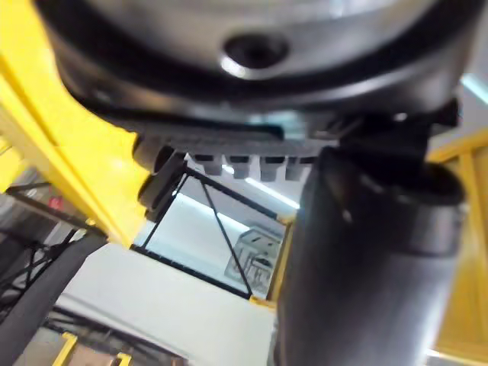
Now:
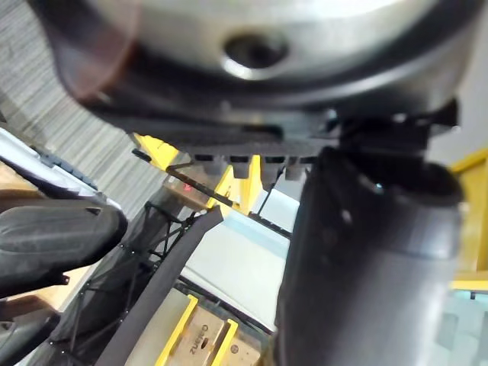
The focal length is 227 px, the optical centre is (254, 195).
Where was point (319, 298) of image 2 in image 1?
on the gripper
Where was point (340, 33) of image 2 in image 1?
moved
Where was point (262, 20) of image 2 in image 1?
moved
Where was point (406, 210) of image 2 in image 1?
on the gripper
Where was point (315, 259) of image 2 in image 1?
on the gripper
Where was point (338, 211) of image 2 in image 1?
on the gripper
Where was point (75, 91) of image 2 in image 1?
moved
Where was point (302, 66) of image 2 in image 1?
moved
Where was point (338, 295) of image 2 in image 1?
on the gripper
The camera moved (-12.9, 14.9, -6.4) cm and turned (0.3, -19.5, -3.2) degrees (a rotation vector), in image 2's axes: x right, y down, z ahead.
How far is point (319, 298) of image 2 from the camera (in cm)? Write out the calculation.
Same point in image 1: it moves with the camera, so can't triangulate
Depth by eye ≈ 5.0 cm
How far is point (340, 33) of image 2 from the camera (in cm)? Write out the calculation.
Same point in image 1: it moved, so can't triangulate
Depth by eye ≈ 3.9 cm
